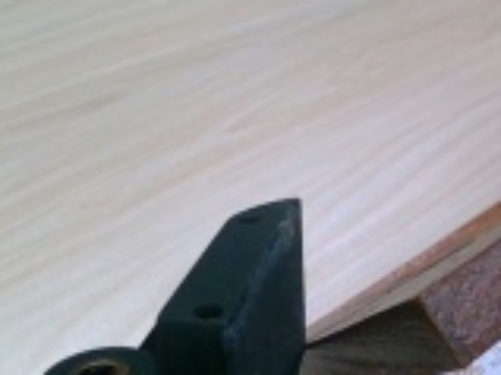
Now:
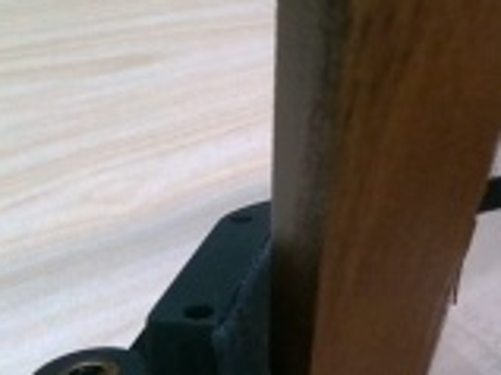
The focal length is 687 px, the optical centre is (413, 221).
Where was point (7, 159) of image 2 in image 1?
[29, 186]
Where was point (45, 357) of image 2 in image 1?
[74, 309]
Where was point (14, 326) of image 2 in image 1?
[51, 293]
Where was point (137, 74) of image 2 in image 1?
[107, 111]
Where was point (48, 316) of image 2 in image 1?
[72, 284]
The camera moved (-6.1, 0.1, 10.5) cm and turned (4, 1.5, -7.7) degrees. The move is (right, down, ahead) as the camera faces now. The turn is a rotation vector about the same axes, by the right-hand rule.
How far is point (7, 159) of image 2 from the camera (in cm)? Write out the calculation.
In image 1: (29, 186)
Lens distortion: small
With the camera's turn undone = (29, 186) rotated by (-4, -1.5, 7.7) degrees = (12, 181)
Shift in y = 181 - 159 = 22 px
Pixels from centre = 181 - 221 = -40 px
Depth = (focal length · move down - pixels from centre · move ahead) / shift = (687 · 0.1 - (-40) · 10.5) / 22 = (68.7 - (-420)) / 22 = 488.7 / 22 = 22.2 cm
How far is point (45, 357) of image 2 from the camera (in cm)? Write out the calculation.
In image 1: (74, 309)
Lens distortion: small
With the camera's turn undone = (74, 309) rotated by (-4, -1.5, 7.7) degrees = (36, 311)
Shift in y = 311 - 357 = -46 px
Pixels from centre = 311 - 221 = 90 px
Depth = (focal length · move down - pixels from centre · move ahead) / shift = (687 · 0.1 - 90 · 10.5) / (-46) = (68.7 - 945) / (-46) = -876.3 / (-46) = 19.1 cm
